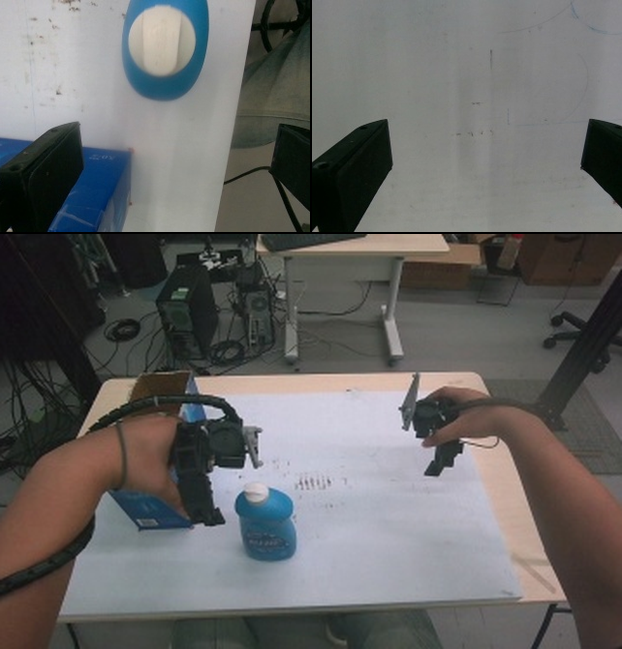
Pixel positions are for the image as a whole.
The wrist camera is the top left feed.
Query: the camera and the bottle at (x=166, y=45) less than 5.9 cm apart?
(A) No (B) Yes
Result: A
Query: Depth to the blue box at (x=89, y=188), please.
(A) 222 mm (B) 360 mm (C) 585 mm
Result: A
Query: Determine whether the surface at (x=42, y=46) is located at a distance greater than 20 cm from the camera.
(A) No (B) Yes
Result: B
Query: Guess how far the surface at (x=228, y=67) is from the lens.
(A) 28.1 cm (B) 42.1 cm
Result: A
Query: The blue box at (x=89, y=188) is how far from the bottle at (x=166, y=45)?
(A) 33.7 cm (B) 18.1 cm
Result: B
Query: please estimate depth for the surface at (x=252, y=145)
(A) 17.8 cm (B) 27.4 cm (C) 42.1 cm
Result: C
